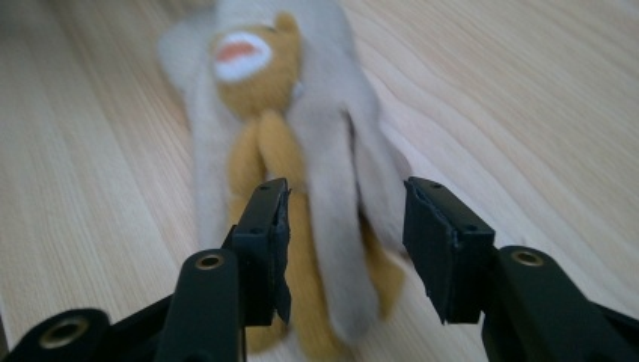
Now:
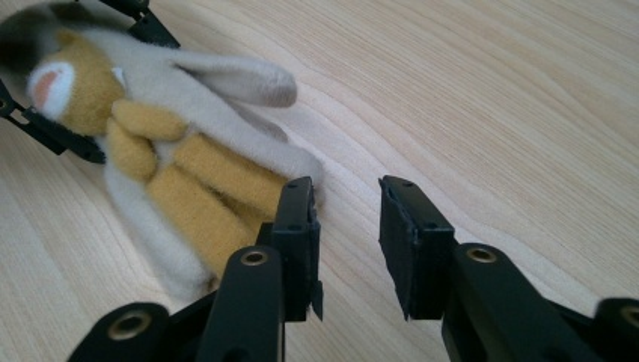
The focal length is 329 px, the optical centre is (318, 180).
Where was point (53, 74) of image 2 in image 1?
moved
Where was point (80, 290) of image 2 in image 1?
hidden
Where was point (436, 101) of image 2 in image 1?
[585, 131]
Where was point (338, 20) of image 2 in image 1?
[472, 20]
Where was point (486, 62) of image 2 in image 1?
out of view
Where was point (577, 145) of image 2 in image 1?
out of view
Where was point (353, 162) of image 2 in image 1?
[482, 191]
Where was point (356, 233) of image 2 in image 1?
hidden
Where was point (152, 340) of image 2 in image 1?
on the gripper
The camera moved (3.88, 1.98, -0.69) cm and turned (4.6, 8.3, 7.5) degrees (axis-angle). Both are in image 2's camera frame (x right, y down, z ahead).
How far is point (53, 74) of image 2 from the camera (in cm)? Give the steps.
Match in image 1: it moved, so can't triangulate
Estimated depth ≈ 13.4 cm
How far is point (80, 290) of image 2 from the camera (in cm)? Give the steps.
Match in image 1: hidden, so can't triangulate
Estimated depth ≈ 14.9 cm
